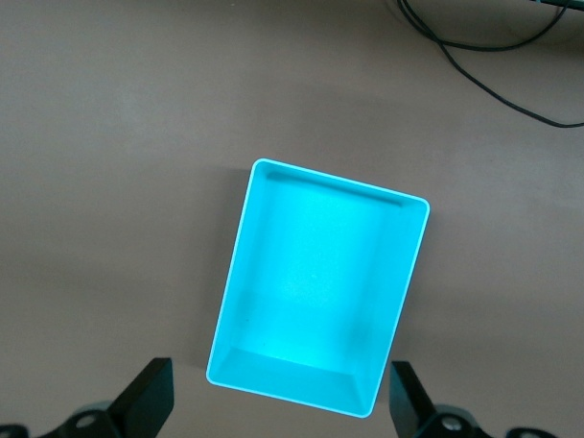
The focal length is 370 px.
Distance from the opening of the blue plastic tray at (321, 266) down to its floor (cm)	10.8cm
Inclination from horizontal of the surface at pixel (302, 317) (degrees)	0°
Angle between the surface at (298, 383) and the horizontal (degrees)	89°
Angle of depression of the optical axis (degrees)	85°
